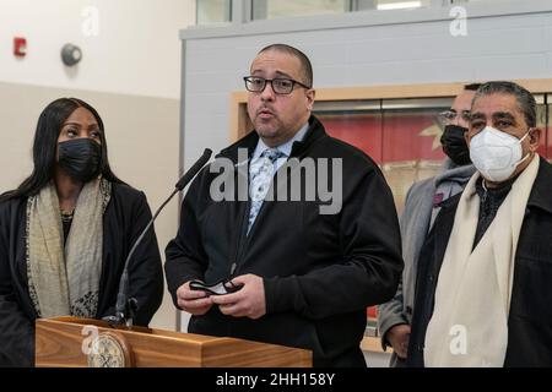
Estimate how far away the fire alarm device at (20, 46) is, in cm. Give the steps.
Endpoints: (20, 36), (20, 58)
Physical size ≈ 15.5 cm
Apparent size = 58 - 36 = 22 px
Focal length ≈ 810 px
Depth = focal length × physical size / apparent size = 810 × 15.5 / 22 = 570.7 cm
